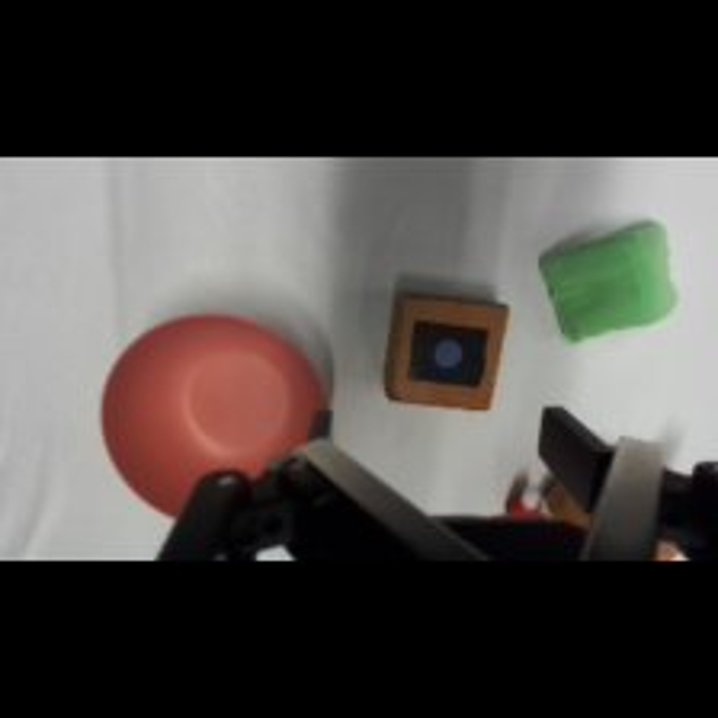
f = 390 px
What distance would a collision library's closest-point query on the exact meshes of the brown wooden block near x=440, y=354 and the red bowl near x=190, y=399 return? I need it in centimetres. 5.1 cm
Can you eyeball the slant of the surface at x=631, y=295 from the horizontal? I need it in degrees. 33 deg
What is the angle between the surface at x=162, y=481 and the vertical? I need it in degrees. 18 deg
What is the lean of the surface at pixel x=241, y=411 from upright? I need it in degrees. 88 deg
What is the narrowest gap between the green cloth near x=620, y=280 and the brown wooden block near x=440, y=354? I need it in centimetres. 4.7 cm
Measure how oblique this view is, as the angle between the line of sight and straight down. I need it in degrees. 11 deg
